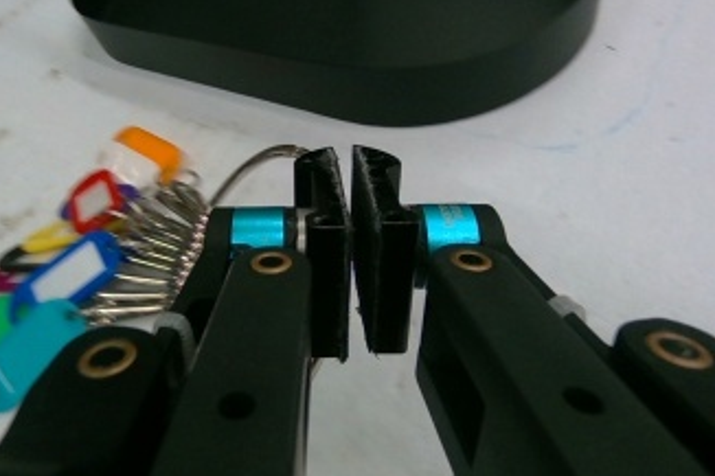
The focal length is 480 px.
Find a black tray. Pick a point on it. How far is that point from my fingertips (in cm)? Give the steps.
Where the fingertips would meet: at (342, 242), depth: about 11.2 cm
Black tray: at (384, 38), depth: about 22.6 cm
Ahead = object depth - fingertip depth = 22.6 - 11.2 = 11.4 cm
Right of the fingertips: about 2.9 cm
Down from the fingertips: about -9.0 cm
Distance = sqrt(ahead^2 + right^2 + down^2) = sqrt(11.4^2 + 2.9^2 + (-9.0)^2) = 14.8 cm
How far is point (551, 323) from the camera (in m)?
0.062
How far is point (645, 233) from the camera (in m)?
0.143
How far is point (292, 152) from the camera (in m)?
0.200
